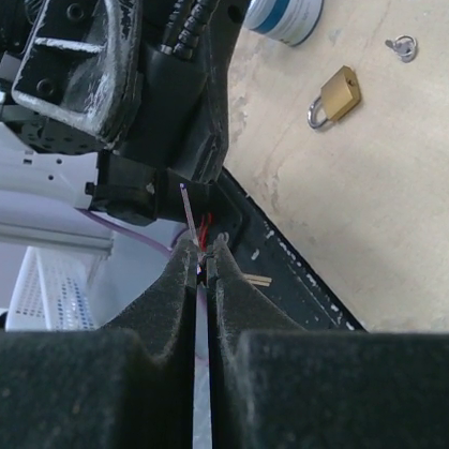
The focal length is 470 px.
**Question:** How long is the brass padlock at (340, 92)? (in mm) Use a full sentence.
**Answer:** In the real world, the longest dimension of the brass padlock at (340, 92) is about 60 mm.

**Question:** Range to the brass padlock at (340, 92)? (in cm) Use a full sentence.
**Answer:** The distance from the camera to the brass padlock at (340, 92) is 38.4 cm.

